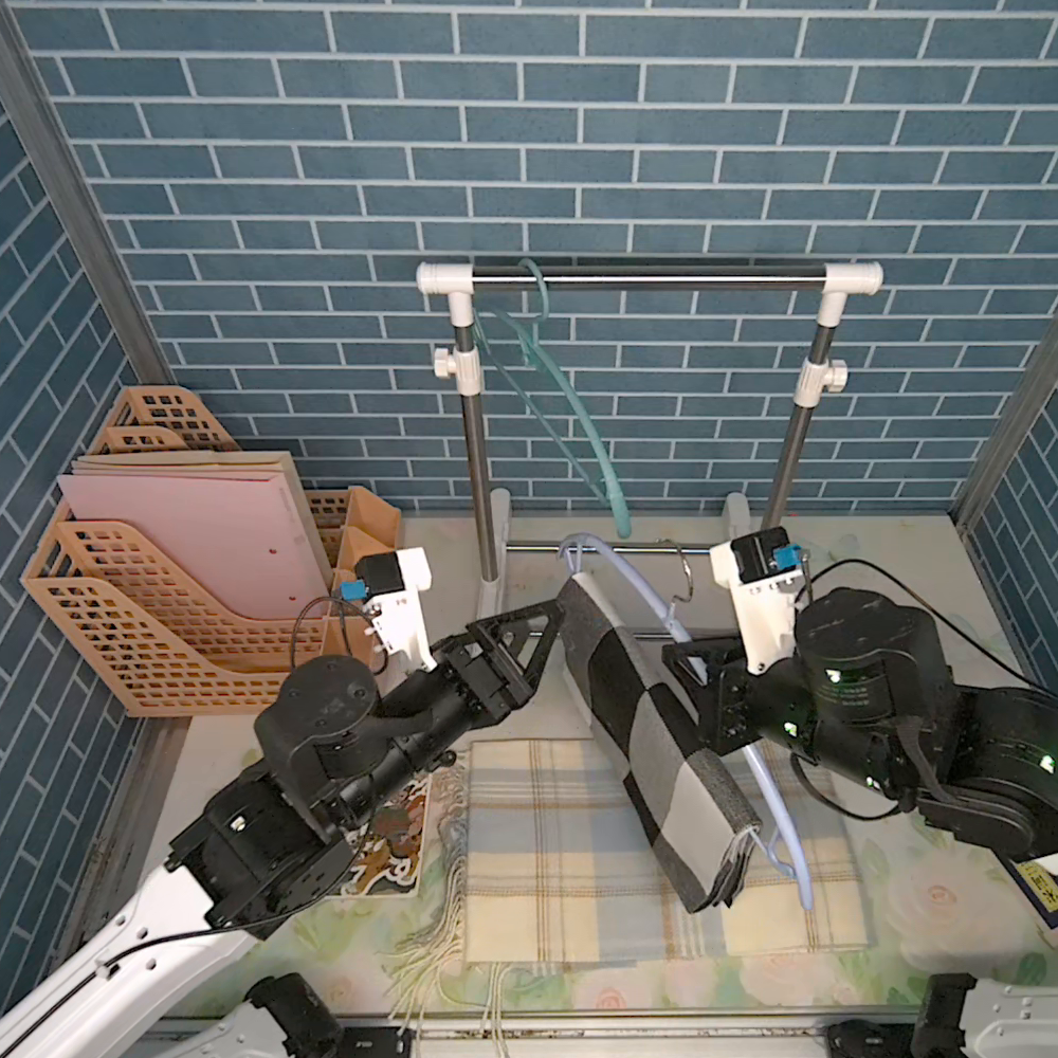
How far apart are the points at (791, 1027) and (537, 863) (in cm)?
30.5
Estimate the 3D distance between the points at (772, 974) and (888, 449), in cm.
76.3
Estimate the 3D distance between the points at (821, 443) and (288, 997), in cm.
97.3
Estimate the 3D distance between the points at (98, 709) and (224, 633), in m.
0.17
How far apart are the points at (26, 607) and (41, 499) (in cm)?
11.9
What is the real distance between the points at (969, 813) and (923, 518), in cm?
95.4
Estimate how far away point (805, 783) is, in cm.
54.0
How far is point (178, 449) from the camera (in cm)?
97.0
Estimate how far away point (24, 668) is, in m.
0.81
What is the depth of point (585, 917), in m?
0.84
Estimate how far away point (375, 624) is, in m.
0.55
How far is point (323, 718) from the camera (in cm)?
44.1
